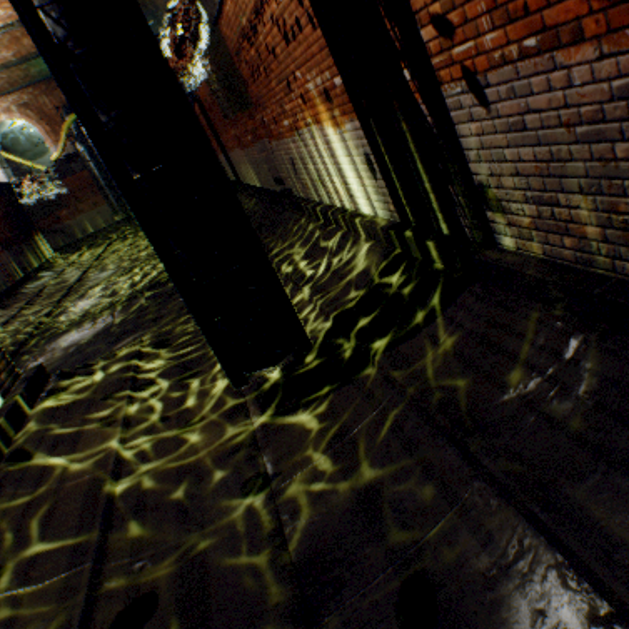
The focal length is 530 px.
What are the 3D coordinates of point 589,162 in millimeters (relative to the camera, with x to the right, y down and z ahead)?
(1450, -800, 2605)

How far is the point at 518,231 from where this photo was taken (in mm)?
3632

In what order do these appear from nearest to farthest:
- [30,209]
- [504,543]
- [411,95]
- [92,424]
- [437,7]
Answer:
[504,543]
[437,7]
[411,95]
[92,424]
[30,209]

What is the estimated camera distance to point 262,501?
4.10 meters

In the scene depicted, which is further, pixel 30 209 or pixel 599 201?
pixel 30 209

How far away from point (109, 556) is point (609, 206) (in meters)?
3.96

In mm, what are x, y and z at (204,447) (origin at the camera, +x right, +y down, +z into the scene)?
(-969, 1185, 5149)

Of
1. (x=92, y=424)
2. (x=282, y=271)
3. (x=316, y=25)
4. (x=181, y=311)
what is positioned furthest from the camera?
(x=181, y=311)

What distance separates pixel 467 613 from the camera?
8.31 ft

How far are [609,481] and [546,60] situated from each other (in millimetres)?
2066

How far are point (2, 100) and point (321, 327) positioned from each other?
34804 millimetres

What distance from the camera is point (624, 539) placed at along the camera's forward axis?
2.19m

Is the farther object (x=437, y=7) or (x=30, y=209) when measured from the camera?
(x=30, y=209)

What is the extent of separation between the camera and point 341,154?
262 inches

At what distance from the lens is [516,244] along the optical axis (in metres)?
3.75

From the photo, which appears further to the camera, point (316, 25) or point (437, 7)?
point (316, 25)

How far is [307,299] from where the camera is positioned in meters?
6.98

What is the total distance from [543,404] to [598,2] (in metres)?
2.06

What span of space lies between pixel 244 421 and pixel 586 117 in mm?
4004

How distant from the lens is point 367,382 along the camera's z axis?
4545mm

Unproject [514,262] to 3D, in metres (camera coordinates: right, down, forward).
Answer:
(1.43, -0.38, 3.64)

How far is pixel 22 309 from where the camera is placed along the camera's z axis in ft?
62.6

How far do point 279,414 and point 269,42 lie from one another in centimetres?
508
